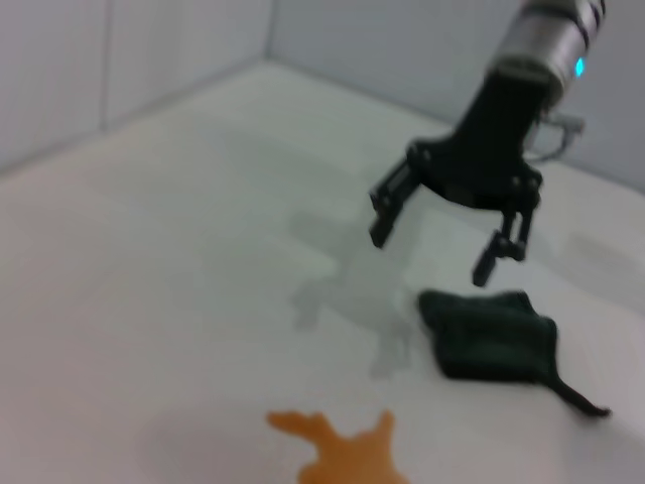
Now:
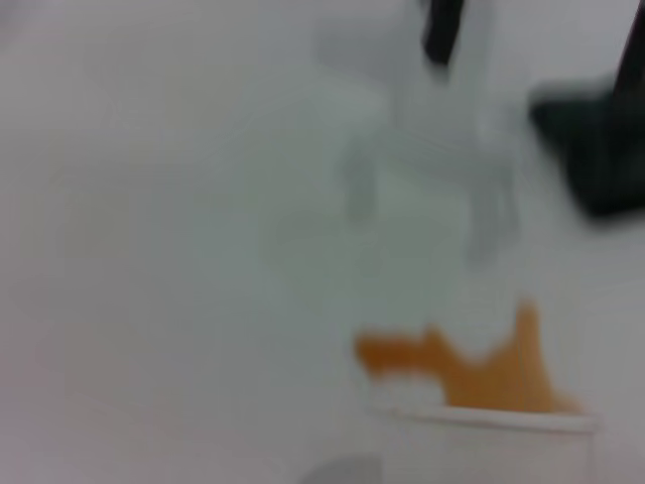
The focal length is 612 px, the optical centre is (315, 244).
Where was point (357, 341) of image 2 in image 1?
[267, 414]
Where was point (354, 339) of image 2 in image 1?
[266, 412]
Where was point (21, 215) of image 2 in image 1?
[36, 267]
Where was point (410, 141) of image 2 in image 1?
[334, 293]
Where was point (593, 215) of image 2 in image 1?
[447, 376]
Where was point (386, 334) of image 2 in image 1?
[287, 412]
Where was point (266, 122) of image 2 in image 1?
[235, 253]
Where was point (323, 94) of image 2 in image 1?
[279, 246]
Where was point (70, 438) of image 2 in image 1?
[35, 425]
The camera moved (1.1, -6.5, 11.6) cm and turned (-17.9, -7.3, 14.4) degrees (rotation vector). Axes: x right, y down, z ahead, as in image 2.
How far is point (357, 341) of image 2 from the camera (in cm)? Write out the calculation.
In image 1: (267, 414)
Lens distortion: small
Without the rotation = (267, 414) rotated by (17.9, 7.3, -14.4) degrees = (364, 217)
Parallax in y = 217 - 341 = -124 px
Pixels from centre = 217 - 244 = -27 px
Depth = (focal length * move down - pixels from centre * move ahead) / parallax = (612 * (-6.5) - (-27) * 11.6) / (-124) = (-3978 - (-313.2)) / (-124) = -3664.8 / (-124) = 29.6 cm
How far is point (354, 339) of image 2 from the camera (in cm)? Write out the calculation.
In image 1: (266, 412)
Lens distortion: small
Without the rotation = (266, 412) rotated by (17.9, 7.3, -14.4) degrees = (363, 215)
Parallax in y = 215 - 339 = -124 px
Pixels from centre = 215 - 244 = -29 px
Depth = (focal length * move down - pixels from centre * move ahead) / parallax = (612 * (-6.5) - (-29) * 11.6) / (-124) = (-3978 - (-336.4)) / (-124) = -3641.6 / (-124) = 29.4 cm
